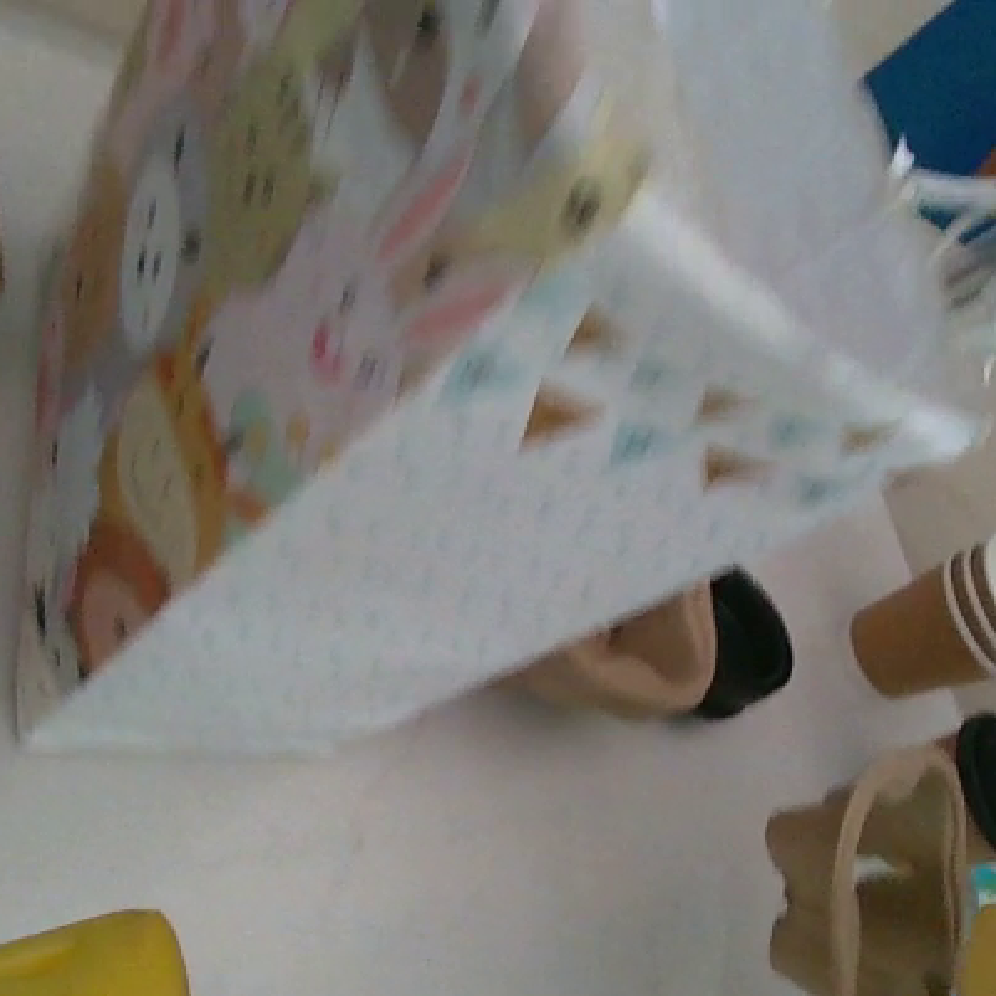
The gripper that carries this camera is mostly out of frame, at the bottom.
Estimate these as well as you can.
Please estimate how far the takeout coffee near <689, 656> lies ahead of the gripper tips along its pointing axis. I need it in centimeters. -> 31.8 cm from the fingertips.
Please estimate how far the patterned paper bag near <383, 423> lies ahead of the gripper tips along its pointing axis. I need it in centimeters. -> 10.8 cm from the fingertips.
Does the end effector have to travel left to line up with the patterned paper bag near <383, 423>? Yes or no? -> yes
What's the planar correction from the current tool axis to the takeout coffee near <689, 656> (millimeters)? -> It's 57 mm right and 145 mm down in the gripper's frame.
